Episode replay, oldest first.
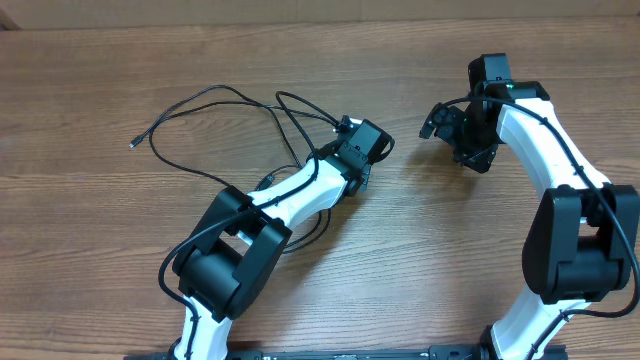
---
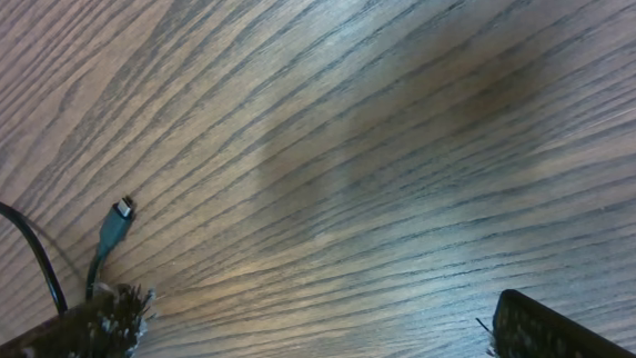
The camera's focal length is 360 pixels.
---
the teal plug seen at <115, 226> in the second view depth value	19 centimeters
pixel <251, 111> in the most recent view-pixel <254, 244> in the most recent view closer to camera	pixel <251, 111> in the most recent view
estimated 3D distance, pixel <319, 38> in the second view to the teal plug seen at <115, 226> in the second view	15 centimeters
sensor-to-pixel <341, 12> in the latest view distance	13 centimeters
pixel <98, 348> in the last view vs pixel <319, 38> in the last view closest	pixel <98, 348> in the last view
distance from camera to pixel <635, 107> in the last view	11 centimeters
